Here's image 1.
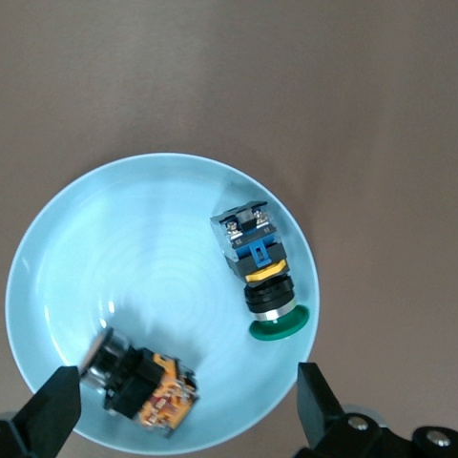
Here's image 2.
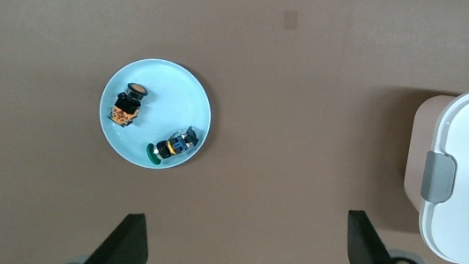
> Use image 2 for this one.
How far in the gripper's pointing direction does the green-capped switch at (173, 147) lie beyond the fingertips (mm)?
Something like 383 mm.
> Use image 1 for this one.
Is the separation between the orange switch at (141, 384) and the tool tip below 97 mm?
Yes.
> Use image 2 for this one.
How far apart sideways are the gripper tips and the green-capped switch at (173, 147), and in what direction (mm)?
About 148 mm left, I think.
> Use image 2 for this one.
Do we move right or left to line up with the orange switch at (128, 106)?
The answer is left.
